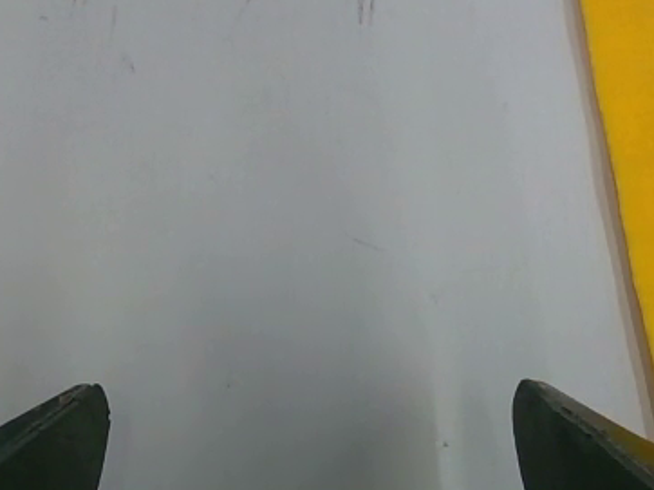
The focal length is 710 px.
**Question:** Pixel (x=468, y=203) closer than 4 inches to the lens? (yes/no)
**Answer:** no

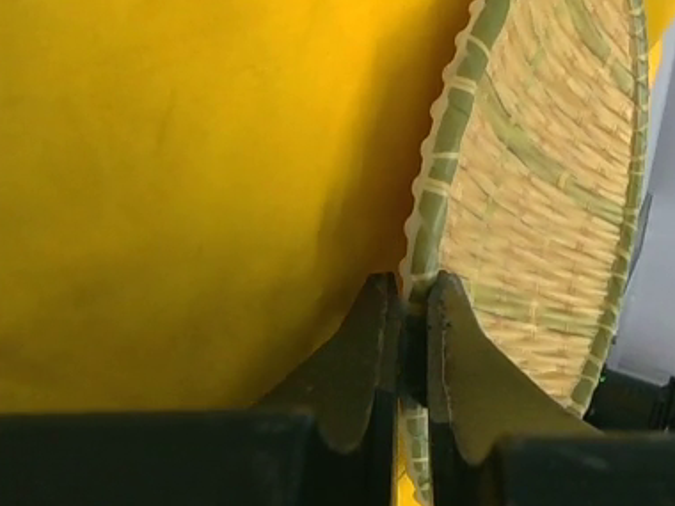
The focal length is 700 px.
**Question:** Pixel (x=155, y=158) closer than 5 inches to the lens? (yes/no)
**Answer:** yes

